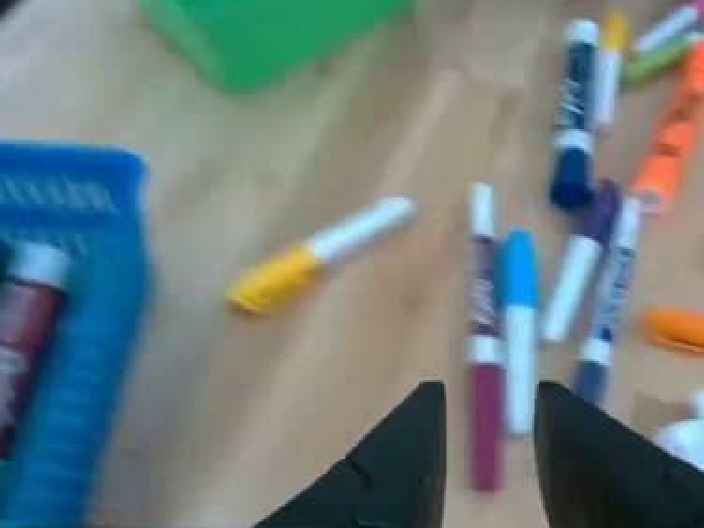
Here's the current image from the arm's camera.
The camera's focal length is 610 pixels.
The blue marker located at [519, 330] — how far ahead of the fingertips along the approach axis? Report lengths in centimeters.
12.5 centimeters
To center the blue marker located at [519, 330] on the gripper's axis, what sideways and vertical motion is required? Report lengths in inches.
0.8 inches right / 1.4 inches down
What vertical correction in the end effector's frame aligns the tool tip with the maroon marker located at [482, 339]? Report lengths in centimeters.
3.8 centimeters down
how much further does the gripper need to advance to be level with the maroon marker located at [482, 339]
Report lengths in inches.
4.8 inches
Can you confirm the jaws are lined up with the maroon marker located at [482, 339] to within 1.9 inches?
yes
